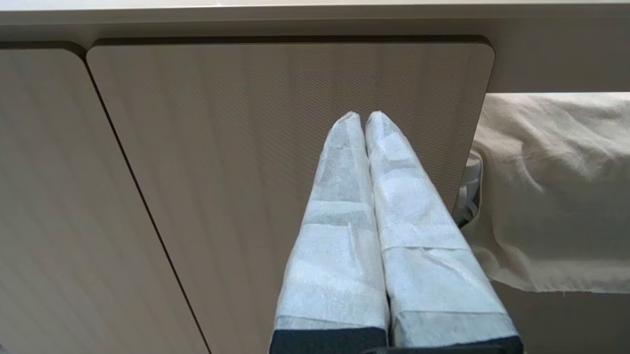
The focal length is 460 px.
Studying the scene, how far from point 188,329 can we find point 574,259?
0.711m

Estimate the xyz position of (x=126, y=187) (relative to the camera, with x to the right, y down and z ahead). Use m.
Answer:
(-0.241, 0.013, 0.593)

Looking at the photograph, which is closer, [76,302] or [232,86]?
[232,86]

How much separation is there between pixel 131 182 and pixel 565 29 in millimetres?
523

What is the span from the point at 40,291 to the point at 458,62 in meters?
0.775

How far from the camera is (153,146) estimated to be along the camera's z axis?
539mm

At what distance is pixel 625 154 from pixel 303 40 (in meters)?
0.604

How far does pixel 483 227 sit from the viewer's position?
2.543 feet

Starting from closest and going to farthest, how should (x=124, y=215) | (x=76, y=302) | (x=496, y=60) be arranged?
(x=496, y=60) → (x=124, y=215) → (x=76, y=302)

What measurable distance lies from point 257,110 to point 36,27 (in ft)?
0.745

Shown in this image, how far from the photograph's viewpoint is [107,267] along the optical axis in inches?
29.00

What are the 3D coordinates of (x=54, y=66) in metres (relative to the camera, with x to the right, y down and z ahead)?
(-0.263, -0.112, 0.461)

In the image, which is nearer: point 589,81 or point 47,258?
point 589,81

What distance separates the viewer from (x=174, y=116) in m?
0.504

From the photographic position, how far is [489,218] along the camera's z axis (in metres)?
0.769

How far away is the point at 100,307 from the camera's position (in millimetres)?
836

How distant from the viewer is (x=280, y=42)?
43.7cm

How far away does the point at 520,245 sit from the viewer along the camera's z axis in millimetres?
783

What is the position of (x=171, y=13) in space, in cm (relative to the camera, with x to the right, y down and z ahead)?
(-13.3, -15.3, 42.1)

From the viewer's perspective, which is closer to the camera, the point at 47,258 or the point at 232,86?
the point at 232,86

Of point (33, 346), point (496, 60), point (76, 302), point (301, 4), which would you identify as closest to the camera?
point (301, 4)

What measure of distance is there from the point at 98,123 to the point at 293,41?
24.7cm

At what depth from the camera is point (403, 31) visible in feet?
1.430
